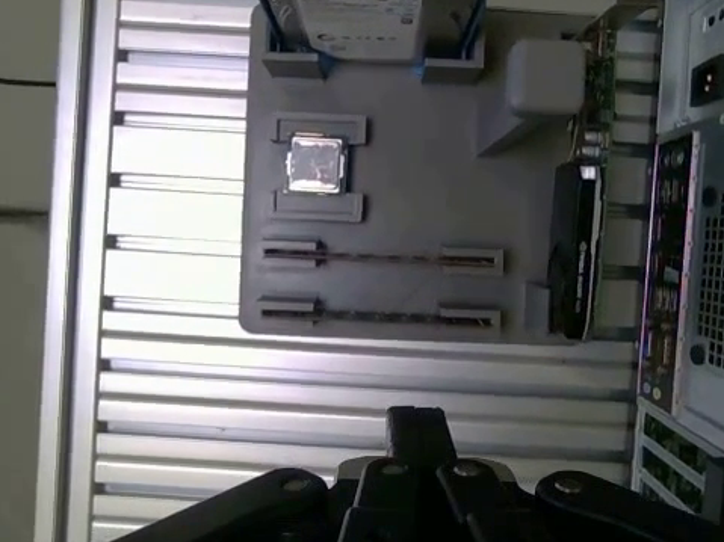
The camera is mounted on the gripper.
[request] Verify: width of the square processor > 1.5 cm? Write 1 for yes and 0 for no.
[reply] 1
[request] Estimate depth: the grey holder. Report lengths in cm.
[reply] 36.9 cm
